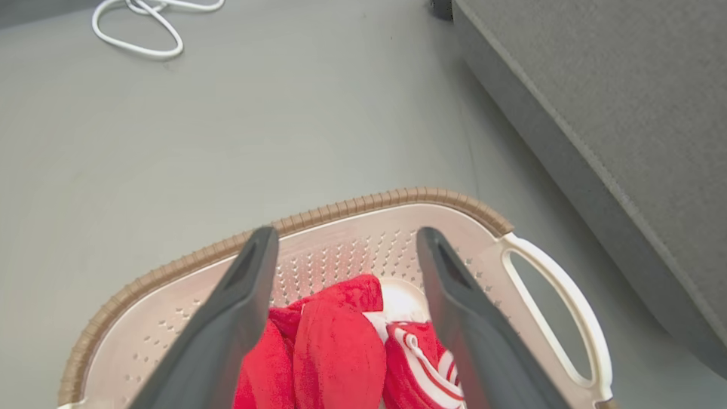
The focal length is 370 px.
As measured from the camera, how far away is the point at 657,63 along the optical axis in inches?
10.32

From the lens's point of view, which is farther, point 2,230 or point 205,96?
point 205,96

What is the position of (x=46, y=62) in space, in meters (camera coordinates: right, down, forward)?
(-0.416, -0.187, 0.468)

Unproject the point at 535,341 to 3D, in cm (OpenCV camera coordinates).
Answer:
(11.5, 9.2, 24.3)

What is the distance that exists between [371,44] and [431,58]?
9.3cm

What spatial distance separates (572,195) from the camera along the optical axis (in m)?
0.39

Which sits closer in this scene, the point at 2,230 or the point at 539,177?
the point at 2,230

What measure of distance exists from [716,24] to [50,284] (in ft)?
1.89

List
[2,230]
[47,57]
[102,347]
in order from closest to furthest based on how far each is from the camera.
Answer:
[102,347] < [2,230] < [47,57]

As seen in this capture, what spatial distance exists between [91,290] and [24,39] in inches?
15.37

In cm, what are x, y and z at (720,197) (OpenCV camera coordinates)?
(24.8, -0.5, 24.9)

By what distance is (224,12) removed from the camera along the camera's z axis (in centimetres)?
54.9

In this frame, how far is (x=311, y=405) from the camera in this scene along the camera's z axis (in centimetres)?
20.7

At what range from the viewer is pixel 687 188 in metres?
0.27

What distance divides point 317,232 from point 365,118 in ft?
0.88

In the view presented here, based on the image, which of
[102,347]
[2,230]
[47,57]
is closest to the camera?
[102,347]

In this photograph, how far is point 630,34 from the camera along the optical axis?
0.27 metres

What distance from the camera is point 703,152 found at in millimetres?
251

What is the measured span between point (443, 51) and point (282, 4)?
0.848ft

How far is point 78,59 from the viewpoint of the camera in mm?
475

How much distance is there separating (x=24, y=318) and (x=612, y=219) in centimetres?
55.9

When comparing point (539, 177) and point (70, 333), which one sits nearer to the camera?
point (70, 333)

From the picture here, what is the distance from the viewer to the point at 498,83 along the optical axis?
0.43 m
